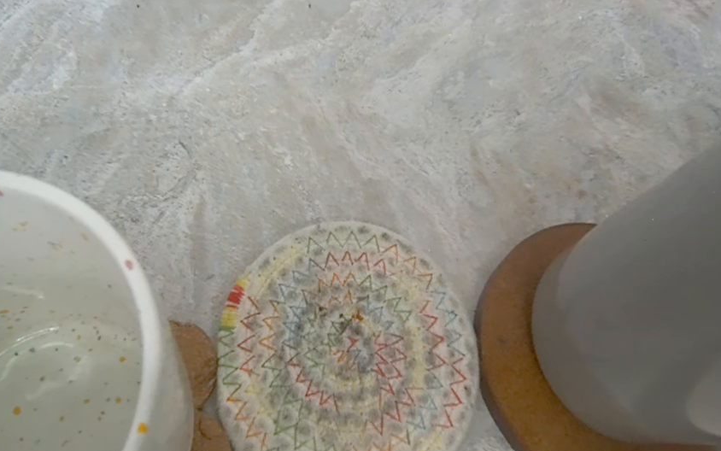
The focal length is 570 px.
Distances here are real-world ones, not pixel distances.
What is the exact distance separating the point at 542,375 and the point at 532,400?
1.1cm

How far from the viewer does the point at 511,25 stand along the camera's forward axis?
12.76 inches

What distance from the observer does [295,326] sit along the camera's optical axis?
225 millimetres

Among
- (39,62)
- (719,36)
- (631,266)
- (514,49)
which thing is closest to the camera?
(631,266)

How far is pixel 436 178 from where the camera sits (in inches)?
10.78

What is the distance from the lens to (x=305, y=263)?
237mm

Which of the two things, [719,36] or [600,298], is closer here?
[600,298]

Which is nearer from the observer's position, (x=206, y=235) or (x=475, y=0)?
(x=206, y=235)

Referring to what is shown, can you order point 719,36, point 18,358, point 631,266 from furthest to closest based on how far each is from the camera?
point 719,36
point 18,358
point 631,266

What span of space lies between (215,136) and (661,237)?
18.8 centimetres

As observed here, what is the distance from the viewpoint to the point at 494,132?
0.290 meters

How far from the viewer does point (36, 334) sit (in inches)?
8.19

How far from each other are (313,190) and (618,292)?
5.34 inches

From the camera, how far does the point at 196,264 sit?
238 millimetres

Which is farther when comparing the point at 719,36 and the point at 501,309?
the point at 719,36

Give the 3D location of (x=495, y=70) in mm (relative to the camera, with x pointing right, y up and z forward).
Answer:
(71, 76, 308)

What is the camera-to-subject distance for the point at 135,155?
0.836ft

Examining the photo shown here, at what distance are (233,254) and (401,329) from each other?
0.076 metres

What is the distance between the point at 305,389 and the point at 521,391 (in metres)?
0.084

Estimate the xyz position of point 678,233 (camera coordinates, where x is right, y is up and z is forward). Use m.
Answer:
(0.081, -0.002, 0.149)

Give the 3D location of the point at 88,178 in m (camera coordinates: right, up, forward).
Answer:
(-0.118, 0.019, 0.247)

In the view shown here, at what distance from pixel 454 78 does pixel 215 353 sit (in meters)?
0.177

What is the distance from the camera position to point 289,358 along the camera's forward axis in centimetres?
22.0
